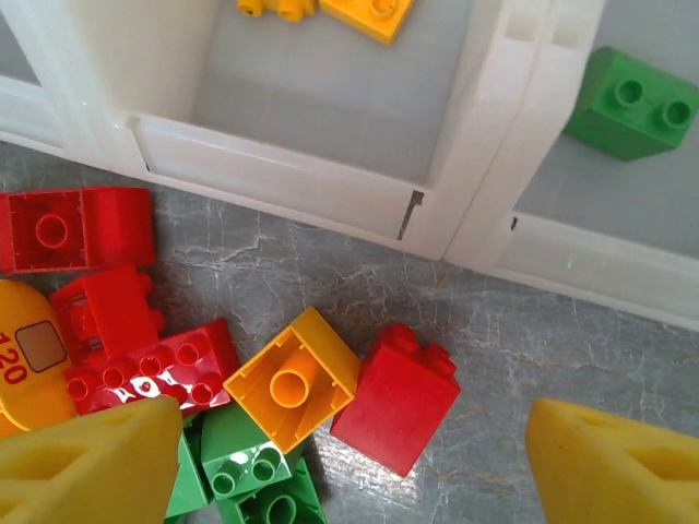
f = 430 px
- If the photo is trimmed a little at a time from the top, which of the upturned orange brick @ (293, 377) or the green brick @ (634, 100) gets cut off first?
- the green brick
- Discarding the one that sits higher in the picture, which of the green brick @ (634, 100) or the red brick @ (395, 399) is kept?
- the red brick
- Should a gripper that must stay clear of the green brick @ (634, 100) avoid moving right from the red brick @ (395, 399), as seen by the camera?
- yes
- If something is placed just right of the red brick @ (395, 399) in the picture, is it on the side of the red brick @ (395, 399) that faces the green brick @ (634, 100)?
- yes
